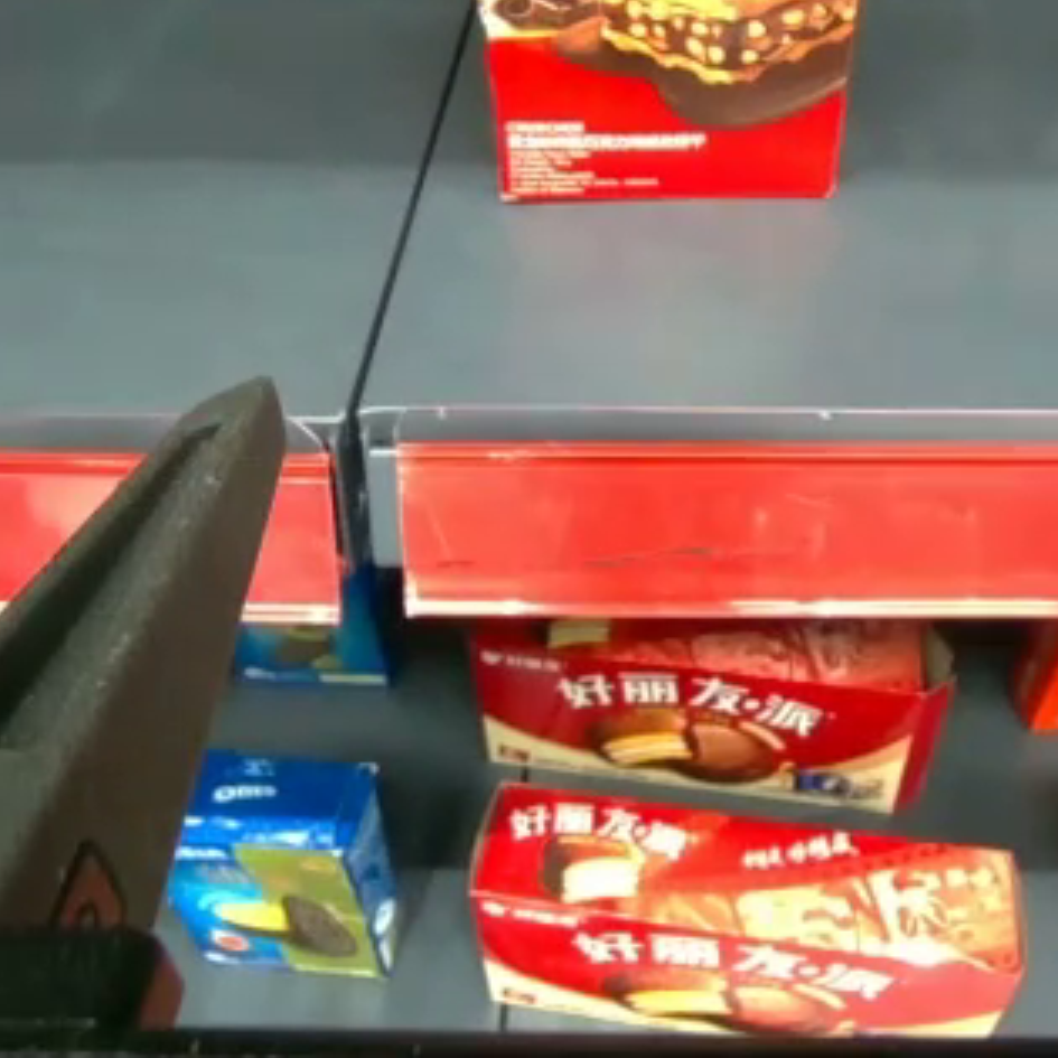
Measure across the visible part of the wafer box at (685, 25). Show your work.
Actual span ~ 10.3 cm
Endpoints: (485, 25), (858, 25)
Span in pixels = 858 - 485 = 373 px
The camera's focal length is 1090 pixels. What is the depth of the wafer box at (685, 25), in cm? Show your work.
Depth = focal length * actual span / span in pixels = 1090 * 10.3 / 373 = 30.1 cm
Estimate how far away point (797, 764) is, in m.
0.620
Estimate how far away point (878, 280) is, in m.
0.303
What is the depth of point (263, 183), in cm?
34.2
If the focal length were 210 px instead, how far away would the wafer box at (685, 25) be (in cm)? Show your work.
Depth = focal length * actual span / span in pixels = 210 * 10.3 / 373 = 5.8 cm
